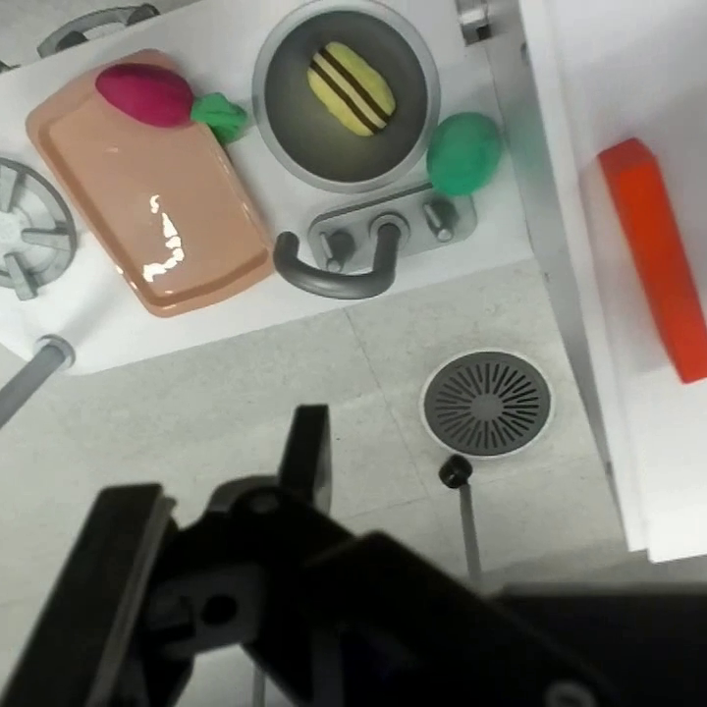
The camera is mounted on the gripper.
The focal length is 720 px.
A pointer held at the grey arched faucet should indicate the red block located at (661, 259). Which way in the image does it aim horizontally, right or left?
right

Which way, left or right, should the pink plush toy be pushed, as seen from the camera, to bring it to the middle of the picture?
right

In OpenGL-style texture coordinates with v = 0 at the bottom of the image, which has the smaller v, the pink plush toy or the grey arched faucet?
the grey arched faucet

Would the grey burner slide through a gap that the green ball only barely fits through?
no

To stack the grey arched faucet on top of the green ball, which way across the picture must the grey arched faucet be moved, right or left?
right

Keeping the yellow striped plush visible while masking the pink plush toy, from which side of the image should a card slide in: left or right?
left

